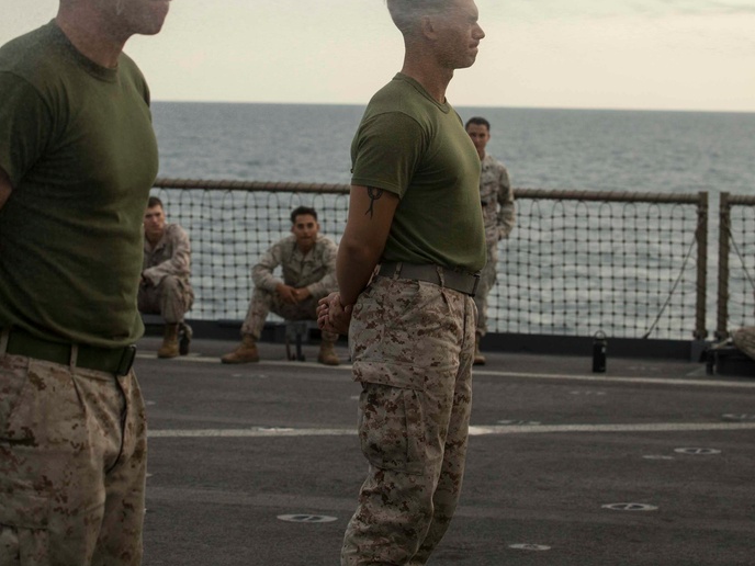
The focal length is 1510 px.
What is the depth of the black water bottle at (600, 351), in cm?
1091.4
